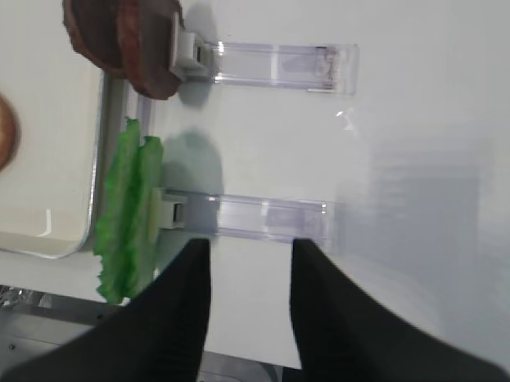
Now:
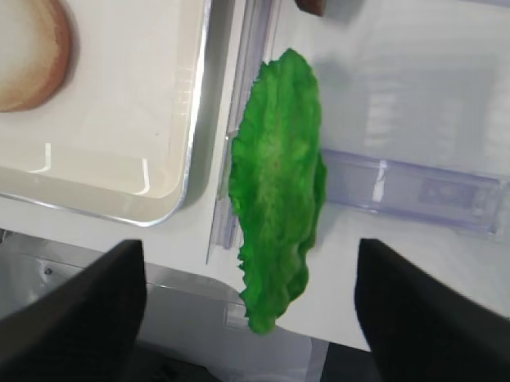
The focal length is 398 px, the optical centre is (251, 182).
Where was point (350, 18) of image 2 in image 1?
[202, 102]
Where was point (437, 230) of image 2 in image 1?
[282, 247]
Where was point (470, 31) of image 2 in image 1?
[279, 105]
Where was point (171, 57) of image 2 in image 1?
[84, 136]
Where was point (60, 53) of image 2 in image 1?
[5, 138]
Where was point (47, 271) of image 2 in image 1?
[10, 347]
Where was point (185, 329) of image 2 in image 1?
out of view
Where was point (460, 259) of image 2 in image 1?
hidden
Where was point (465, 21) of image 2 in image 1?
[275, 99]
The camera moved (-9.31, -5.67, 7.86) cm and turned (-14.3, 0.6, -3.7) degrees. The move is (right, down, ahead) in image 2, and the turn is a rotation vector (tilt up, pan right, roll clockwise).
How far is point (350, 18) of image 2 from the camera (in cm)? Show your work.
In image 1: (202, 102)
Lens distortion: small
Corrected for the turn = (202, 102) rotated by (14.3, -0.6, 3.7) degrees = (202, -13)
Disparity in x = 202 - 350 = -148 px
Pixels from centre = 202 - 251 = -49 px
Depth = (focal length * move right - pixels from centre * move ahead) / disparity = (398 * (-9.31) - (-49) * 7.86) / (-148) = (-3705.38 - (-385.14)) / (-148) = -3320.24 / (-148) = 22.4 cm
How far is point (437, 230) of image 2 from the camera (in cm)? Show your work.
In image 1: (282, 247)
Lens distortion: small
Corrected for the turn = (282, 247) rotated by (14.3, -0.6, 3.7) degrees = (276, 149)
Disparity in x = 276 - 437 = -161 px
Pixels from centre = 276 - 251 = 25 px
Depth = (focal length * move right - pixels from centre * move ahead) / disparity = (398 * (-9.31) - 25 * 7.86) / (-161) = (-3705.38 - 196.5) / (-161) = -3901.88 / (-161) = 24.2 cm
